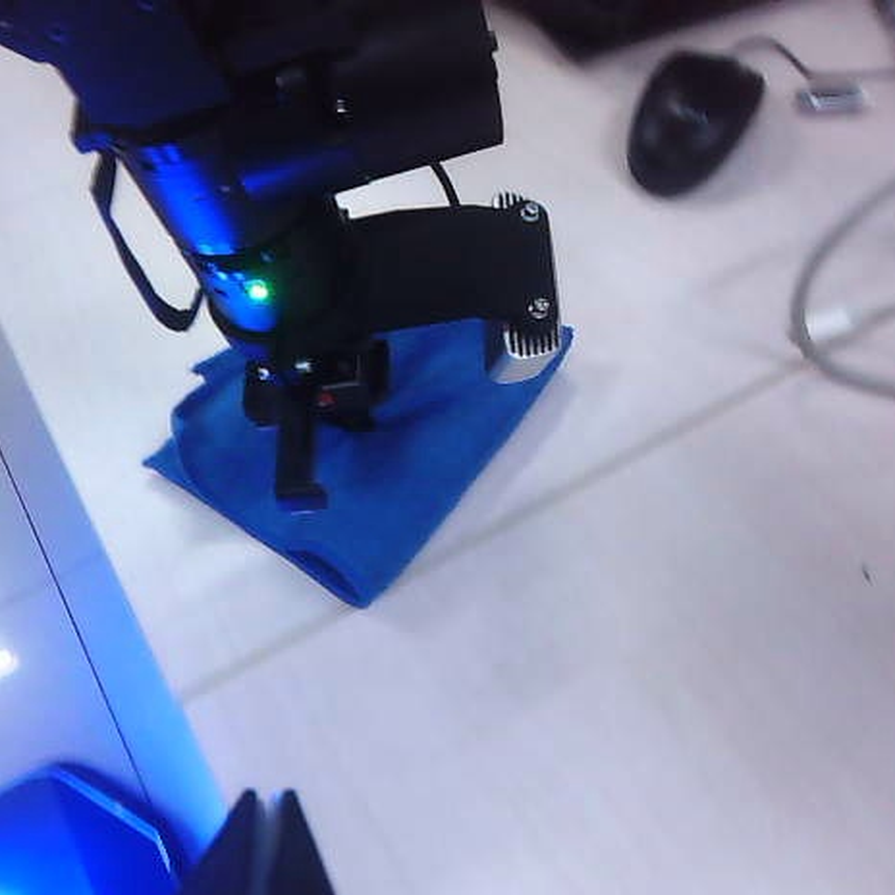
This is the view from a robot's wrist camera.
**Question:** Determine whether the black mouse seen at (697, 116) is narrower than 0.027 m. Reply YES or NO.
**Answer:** NO

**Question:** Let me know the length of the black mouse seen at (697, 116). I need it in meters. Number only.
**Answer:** 0.094

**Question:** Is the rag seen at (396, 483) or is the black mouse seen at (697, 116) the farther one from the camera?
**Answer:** black mouse

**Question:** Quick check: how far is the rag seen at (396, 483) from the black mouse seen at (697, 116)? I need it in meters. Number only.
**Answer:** 0.263

